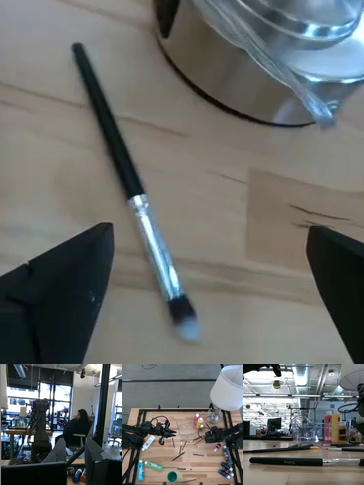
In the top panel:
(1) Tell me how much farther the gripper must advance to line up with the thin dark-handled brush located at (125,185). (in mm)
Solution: 27 mm
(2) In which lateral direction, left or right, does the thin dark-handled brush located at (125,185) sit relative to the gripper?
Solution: Left
